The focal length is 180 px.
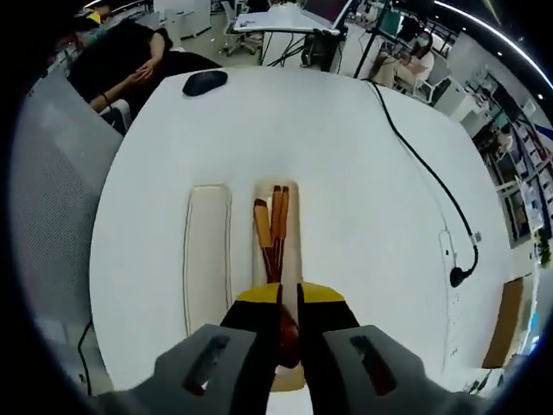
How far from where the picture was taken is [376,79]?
147.7 centimetres

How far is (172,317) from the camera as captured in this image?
5.68 inches

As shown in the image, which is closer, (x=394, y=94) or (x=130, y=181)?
(x=130, y=181)

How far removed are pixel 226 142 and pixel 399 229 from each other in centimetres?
28.2

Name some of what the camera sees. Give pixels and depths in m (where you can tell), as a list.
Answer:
- open wooden cutlery case (296, 251): 0.188 m
- black mouse (206, 82): 0.287 m
- power strip (448, 263)
- white table (371, 191): 0.245 m
- wooden spoon (262, 215): 0.199 m
- seated person (129, 60)

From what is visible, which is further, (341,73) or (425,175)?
(341,73)

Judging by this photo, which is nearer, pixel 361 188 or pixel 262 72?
pixel 361 188

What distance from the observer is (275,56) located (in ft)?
4.91

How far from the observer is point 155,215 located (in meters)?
0.19

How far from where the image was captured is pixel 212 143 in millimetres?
245

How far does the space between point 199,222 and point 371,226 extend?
217 mm

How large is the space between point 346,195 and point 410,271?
0.15 meters

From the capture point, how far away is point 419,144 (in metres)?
0.32

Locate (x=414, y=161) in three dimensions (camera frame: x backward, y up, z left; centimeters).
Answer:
(-29.3, 8.0, -25.5)

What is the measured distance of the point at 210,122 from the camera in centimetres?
26.4

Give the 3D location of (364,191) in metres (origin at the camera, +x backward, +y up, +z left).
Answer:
(-0.243, 0.014, -0.110)

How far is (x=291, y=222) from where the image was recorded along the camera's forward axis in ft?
0.66

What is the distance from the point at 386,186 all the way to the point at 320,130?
0.14 meters
